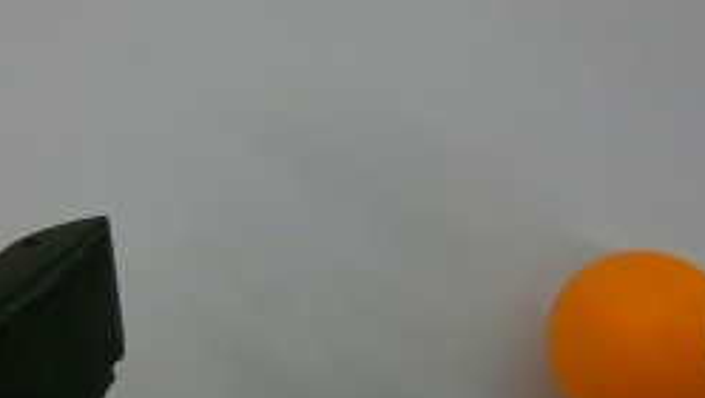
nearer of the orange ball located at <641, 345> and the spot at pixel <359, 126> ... orange ball located at <641, 345>
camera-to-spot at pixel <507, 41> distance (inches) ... 8.2
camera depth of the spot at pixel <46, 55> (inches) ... 8.3
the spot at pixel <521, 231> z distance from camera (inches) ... 6.7
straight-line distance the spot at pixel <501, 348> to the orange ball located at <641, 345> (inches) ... 1.7
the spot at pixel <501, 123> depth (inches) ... 7.5
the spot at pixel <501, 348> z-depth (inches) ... 6.0
